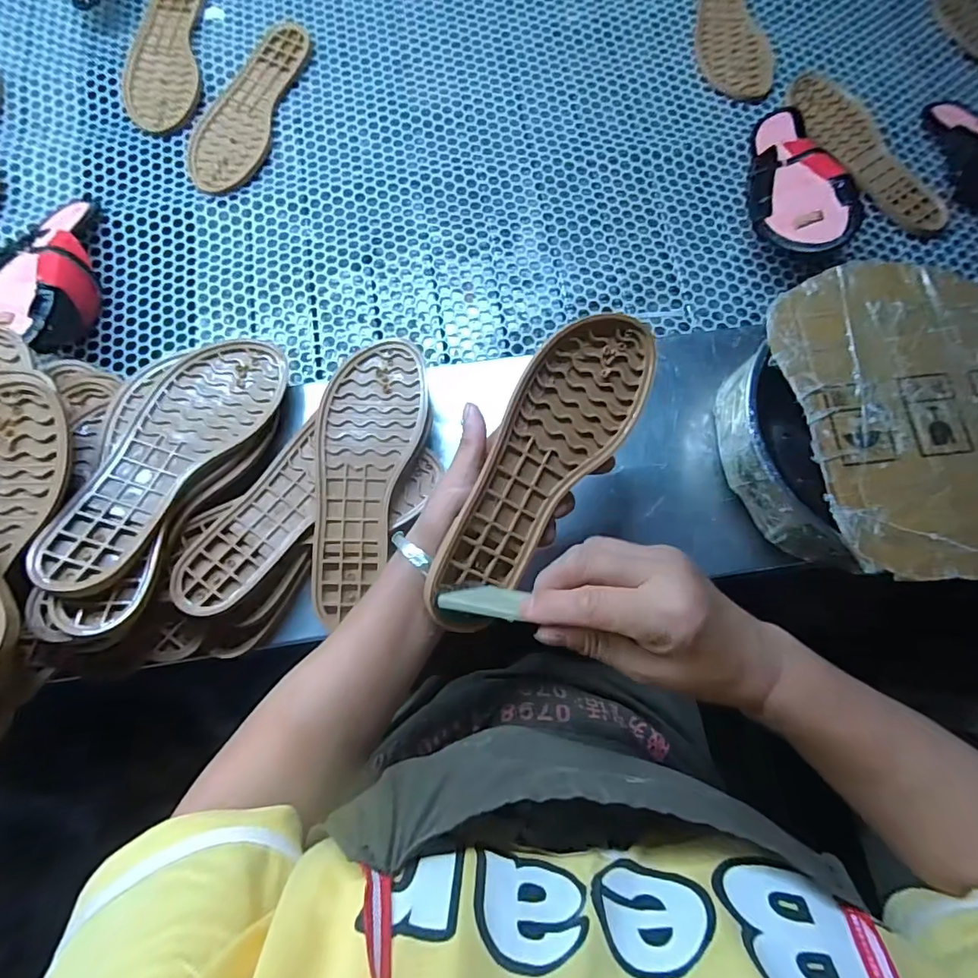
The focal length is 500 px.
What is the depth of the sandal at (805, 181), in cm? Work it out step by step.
Edge pixels: (795, 108), (795, 254)
Real size: about 15.3 cm
Size in the image = 254 - 108 = 146 px
Distance = focal length * real size / size in the image = 500 * 15.3 / 146 = 52.4 cm
